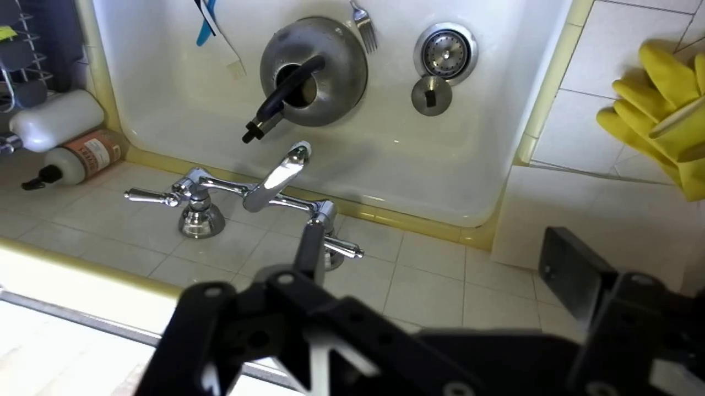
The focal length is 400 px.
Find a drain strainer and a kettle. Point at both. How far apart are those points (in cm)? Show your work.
Drain strainer: pixel (446, 44), depth ≈ 71.1 cm
Kettle: pixel (314, 61), depth ≈ 67.3 cm
Offset in the image plane ≈ 23.2 cm
Depth offset = 71.1 − 67.3 = 3.8 cm
Total distance = √(offset in the image plane² + depth offset²) = √(23.2² + 3.8²) = 23.5 cm
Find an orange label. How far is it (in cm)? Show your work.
Pixel: (94, 147)
Opposite edges: (79, 159), (112, 138)
Span in pixels = √((112 − 79)² + (159 − 138)²) = 39 px
Actual span ≈ 7.3 cm
Depth = focal length × actual span ÷ span in pixels = 400 × 7.3 ÷ 39 = 74.9 cm
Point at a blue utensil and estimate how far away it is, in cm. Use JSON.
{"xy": [206, 32], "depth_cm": 80.2}
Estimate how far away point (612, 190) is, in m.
0.60
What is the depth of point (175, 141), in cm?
79.9
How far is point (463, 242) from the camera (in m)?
0.71
